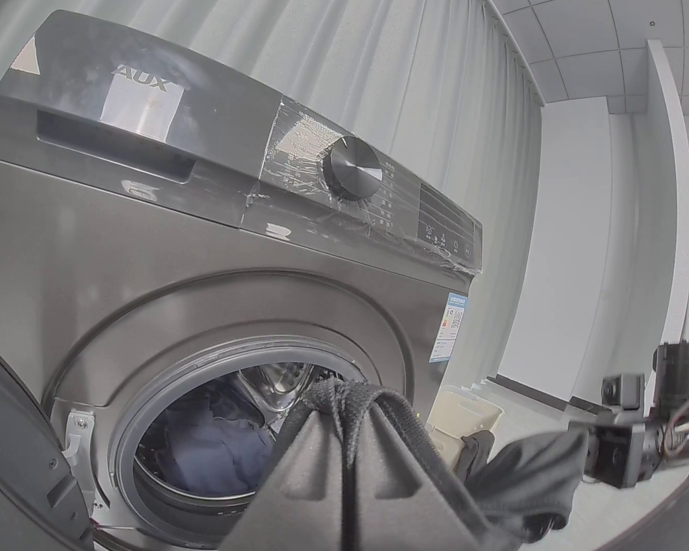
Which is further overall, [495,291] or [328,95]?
[495,291]

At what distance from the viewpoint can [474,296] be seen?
5.237 ft

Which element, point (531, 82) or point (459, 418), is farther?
point (531, 82)

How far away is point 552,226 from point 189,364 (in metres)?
2.764

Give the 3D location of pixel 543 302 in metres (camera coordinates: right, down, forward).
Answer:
(1.747, 0.262, 2.001)

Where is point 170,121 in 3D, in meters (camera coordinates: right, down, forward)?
(-0.118, -0.103, 0.142)

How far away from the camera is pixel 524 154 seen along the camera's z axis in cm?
183.4

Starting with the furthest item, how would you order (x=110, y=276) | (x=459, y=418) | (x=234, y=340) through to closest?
(x=459, y=418) → (x=234, y=340) → (x=110, y=276)

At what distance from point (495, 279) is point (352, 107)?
60.23 inches

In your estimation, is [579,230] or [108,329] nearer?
[108,329]

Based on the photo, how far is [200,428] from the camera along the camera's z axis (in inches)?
17.09

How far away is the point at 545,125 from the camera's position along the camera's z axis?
2.093 m

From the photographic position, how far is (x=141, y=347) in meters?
0.175

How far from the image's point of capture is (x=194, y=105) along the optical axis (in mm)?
151

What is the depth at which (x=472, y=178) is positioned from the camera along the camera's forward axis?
4.420ft

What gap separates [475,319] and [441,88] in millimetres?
1408

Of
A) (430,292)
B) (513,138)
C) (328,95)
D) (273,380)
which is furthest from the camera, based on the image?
(513,138)

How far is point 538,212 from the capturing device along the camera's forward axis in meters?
2.109

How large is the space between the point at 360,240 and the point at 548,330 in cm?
248.0

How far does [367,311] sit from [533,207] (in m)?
2.560

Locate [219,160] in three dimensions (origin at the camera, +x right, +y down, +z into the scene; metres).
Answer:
(-0.088, -0.080, 0.166)

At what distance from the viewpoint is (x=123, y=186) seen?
0.140 m

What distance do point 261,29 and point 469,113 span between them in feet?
3.888
